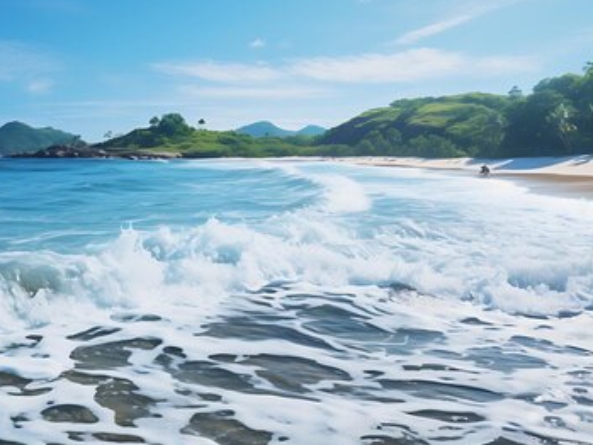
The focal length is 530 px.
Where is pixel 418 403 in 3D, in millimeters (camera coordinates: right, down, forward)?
(1065, 1618, 4924)

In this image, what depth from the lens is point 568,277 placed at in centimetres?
930

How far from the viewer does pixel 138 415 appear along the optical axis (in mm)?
4365

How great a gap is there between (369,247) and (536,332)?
16.1ft

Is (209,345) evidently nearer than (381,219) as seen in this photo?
Yes

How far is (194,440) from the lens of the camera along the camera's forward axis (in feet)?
13.0

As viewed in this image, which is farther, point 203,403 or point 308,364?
point 308,364

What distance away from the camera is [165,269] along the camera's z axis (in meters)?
9.03

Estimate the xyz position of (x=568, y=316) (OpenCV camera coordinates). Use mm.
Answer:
(3616, 1286, 7811)

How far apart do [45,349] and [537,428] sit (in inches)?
196

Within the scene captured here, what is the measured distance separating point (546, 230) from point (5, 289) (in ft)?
42.3

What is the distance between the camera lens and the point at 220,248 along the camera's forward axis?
1073cm

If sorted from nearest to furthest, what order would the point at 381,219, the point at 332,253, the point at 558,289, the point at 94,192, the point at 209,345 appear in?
the point at 209,345 → the point at 558,289 → the point at 332,253 → the point at 381,219 → the point at 94,192

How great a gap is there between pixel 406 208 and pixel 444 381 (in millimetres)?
14810

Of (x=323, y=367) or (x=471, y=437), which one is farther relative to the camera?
(x=323, y=367)

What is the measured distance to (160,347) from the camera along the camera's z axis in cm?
606

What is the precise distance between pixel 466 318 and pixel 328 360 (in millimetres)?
2636

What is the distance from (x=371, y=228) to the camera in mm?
14310

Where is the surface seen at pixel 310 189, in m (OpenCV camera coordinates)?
(0.61, -1.73, 28.36)

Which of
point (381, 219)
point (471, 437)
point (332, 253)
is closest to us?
point (471, 437)

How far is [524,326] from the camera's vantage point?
736 cm

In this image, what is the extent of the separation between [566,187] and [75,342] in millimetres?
32690

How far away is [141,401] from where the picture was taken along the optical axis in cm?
462
